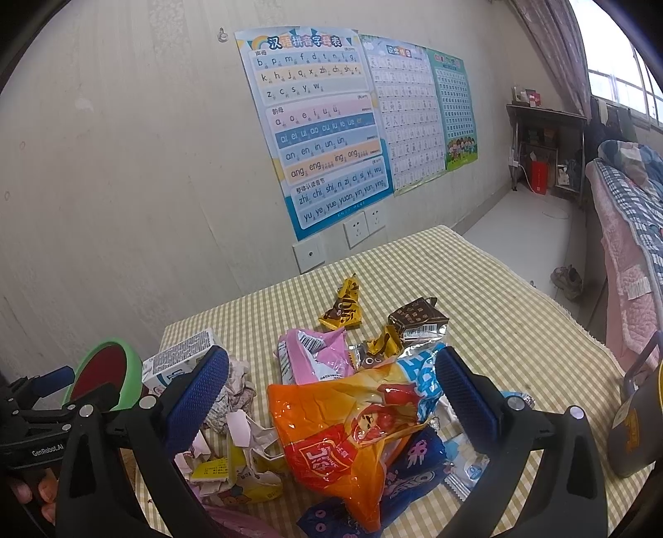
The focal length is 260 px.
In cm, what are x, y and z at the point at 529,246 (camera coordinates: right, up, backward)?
(104.9, 17.3, -104.5)

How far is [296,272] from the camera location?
0.706 metres

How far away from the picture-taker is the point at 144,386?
0.925 feet

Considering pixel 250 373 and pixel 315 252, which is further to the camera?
pixel 315 252

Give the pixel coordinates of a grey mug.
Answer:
[638, 426]

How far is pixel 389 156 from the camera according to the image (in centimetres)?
76.0

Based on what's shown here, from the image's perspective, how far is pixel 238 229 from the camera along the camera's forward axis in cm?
56.1

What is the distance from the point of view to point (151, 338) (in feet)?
1.647

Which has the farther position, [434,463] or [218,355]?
[434,463]

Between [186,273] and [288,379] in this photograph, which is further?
[186,273]

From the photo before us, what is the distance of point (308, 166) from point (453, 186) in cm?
79.1

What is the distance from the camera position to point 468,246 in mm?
379

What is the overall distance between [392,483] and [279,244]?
0.593m

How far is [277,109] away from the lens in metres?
0.497

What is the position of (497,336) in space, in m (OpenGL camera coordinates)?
(0.183, -0.062, -0.232)

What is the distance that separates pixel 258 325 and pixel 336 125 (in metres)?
0.565

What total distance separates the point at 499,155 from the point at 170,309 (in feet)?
6.510

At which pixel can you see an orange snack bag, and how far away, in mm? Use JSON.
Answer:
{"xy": [348, 439], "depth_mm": 125}

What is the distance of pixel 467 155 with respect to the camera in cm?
106.3
